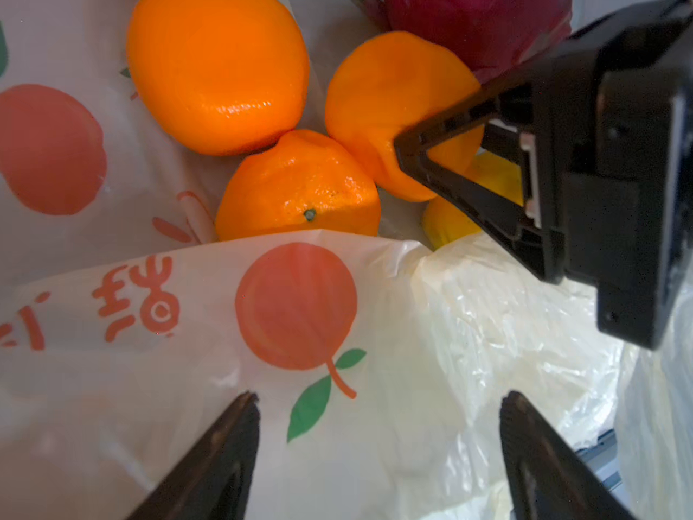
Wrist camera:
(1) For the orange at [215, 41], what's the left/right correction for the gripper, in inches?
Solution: Around 2.6 in left.
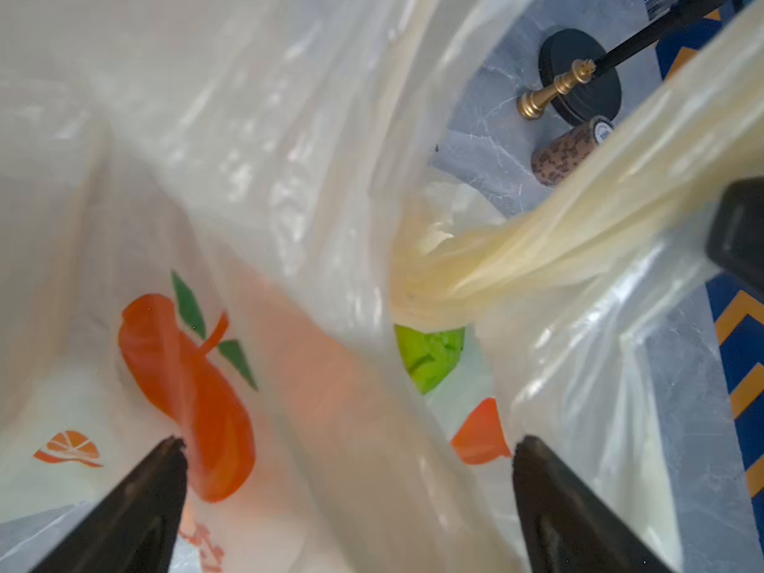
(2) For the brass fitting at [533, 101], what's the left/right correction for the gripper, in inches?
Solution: Around 7.3 in right.
